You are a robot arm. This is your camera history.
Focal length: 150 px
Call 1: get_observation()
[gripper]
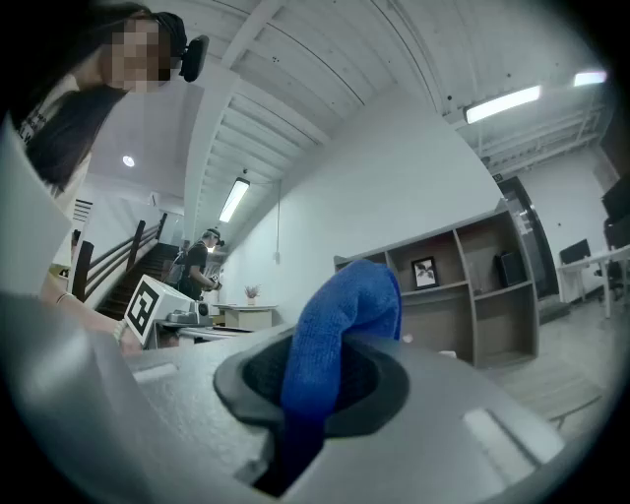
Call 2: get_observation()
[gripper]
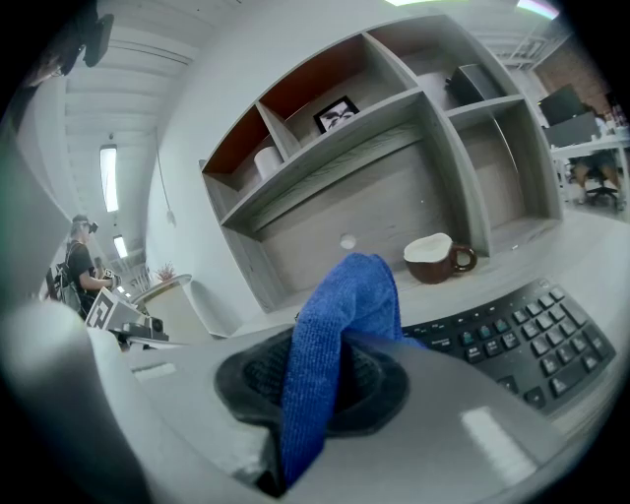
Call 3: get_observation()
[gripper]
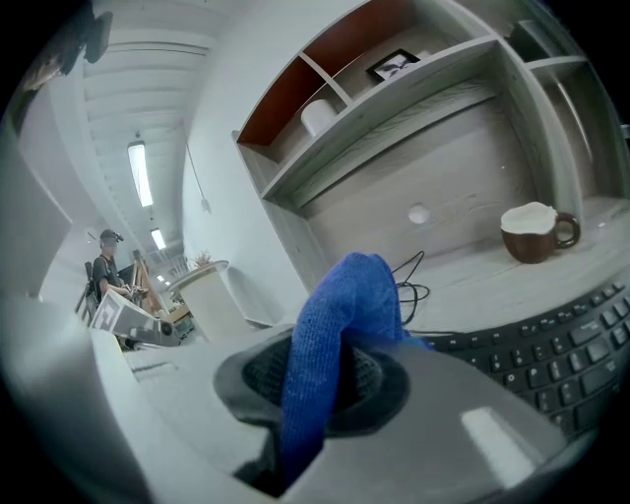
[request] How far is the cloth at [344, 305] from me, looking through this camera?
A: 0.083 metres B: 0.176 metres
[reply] A
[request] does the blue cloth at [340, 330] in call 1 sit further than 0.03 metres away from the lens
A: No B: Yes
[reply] B
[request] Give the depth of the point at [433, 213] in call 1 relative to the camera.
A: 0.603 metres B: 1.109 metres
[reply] A
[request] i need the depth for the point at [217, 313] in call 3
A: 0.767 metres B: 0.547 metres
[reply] A
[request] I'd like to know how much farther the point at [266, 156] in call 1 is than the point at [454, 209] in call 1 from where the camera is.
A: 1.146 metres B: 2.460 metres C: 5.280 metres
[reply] A
